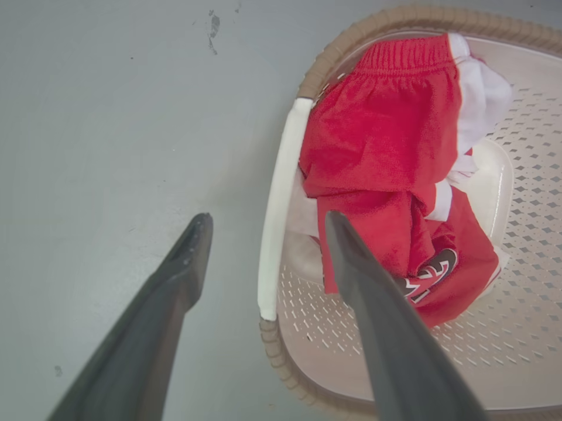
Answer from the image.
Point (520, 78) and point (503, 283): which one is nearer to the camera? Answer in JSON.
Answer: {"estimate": "point (520, 78)"}
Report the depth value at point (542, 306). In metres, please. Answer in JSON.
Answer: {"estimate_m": 0.278}
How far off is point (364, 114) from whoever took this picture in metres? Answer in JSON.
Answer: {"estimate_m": 0.181}
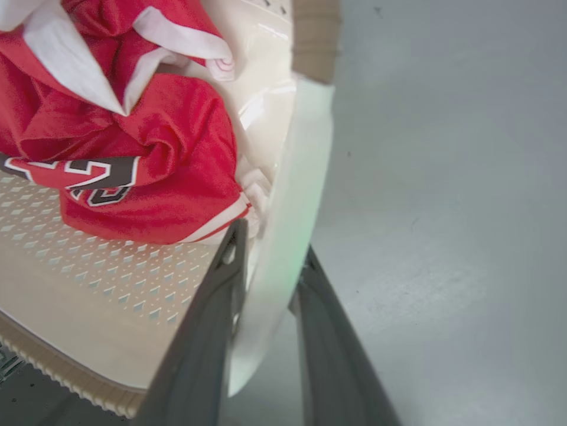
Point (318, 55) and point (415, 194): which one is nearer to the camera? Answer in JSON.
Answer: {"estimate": "point (318, 55)"}
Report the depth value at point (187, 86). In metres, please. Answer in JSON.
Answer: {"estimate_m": 0.213}
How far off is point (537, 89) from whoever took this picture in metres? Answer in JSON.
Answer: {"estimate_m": 0.198}
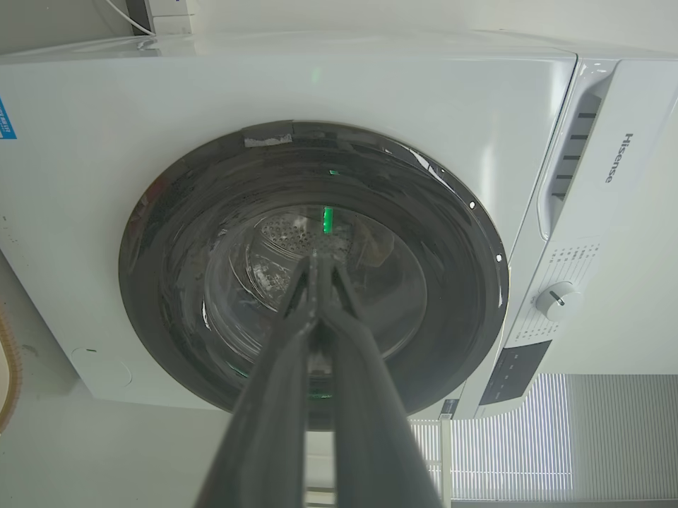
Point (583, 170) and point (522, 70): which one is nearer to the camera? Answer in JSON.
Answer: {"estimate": "point (522, 70)"}
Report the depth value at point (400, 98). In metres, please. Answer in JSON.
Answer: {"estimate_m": 0.332}
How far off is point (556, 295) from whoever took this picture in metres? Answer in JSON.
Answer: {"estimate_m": 0.488}
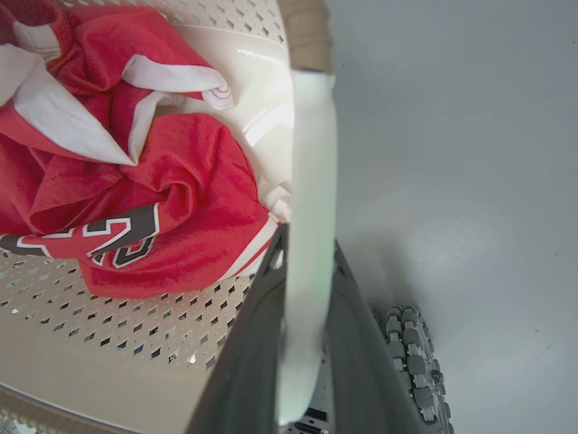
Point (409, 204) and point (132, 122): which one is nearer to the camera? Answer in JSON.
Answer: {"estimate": "point (132, 122)"}
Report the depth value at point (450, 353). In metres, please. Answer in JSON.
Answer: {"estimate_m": 0.479}
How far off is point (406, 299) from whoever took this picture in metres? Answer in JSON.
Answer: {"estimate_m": 0.467}
